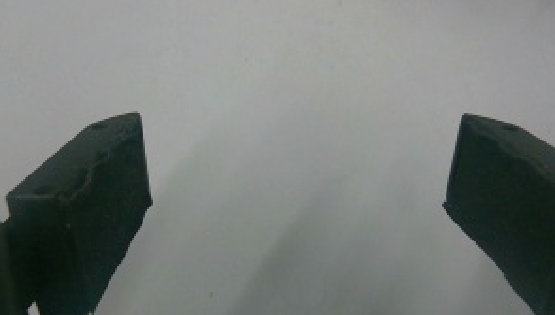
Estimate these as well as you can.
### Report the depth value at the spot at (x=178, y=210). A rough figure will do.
15 cm

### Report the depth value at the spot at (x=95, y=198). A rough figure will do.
8 cm

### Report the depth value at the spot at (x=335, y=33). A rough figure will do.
19 cm

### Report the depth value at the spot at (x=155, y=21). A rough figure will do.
21 cm

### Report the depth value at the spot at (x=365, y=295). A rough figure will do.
13 cm

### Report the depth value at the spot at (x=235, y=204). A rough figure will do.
15 cm

